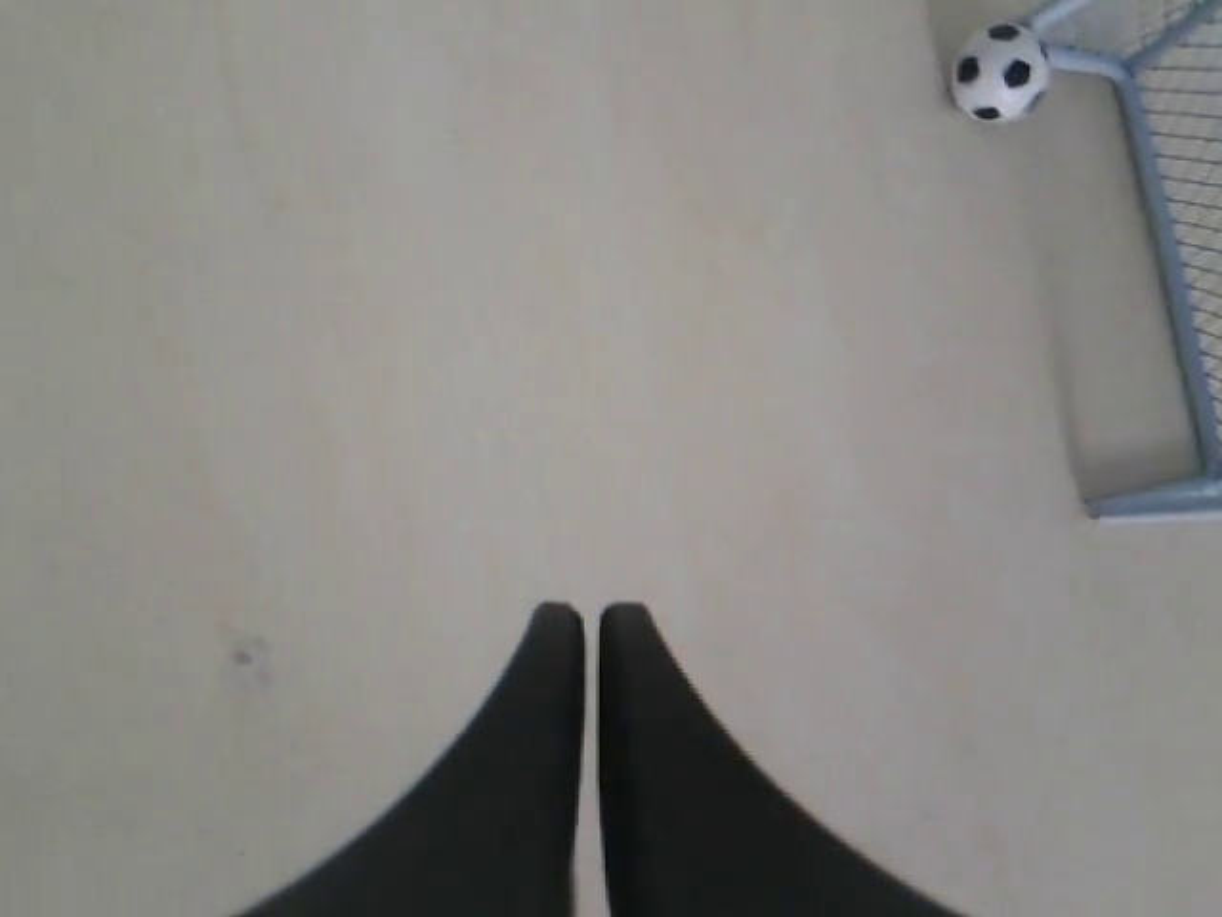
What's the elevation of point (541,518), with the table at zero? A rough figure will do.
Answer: approx. 0 cm
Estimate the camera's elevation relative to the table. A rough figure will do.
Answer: approx. 26 cm
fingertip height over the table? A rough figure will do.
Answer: approx. 15 cm
